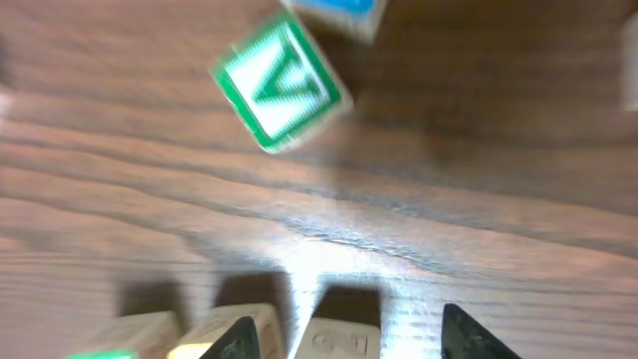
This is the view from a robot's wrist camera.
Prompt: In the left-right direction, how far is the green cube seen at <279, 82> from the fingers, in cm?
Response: 1.7cm left

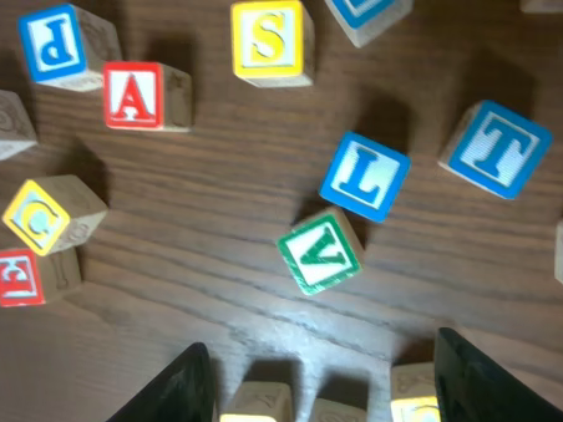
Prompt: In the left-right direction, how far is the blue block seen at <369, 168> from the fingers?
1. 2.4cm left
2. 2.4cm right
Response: 2

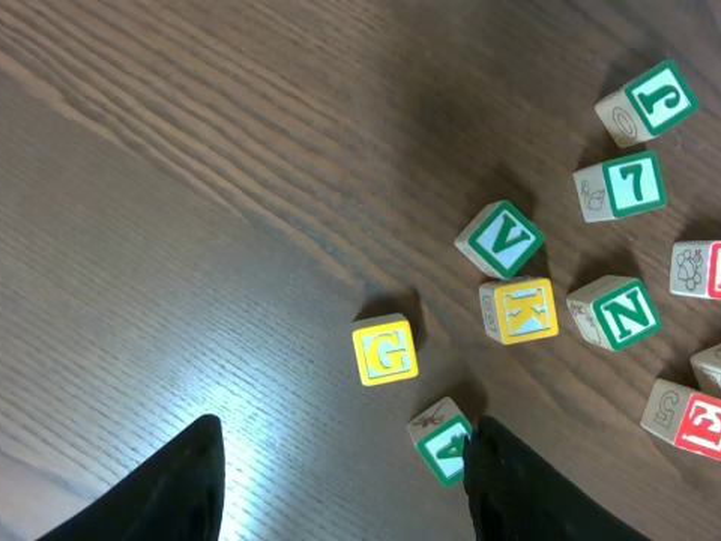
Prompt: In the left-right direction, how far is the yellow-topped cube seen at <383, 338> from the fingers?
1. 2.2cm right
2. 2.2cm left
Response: 1

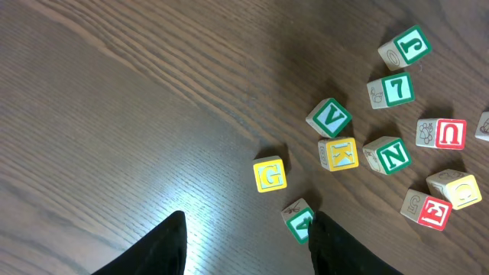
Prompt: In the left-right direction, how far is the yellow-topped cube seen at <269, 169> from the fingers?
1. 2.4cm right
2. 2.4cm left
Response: 1

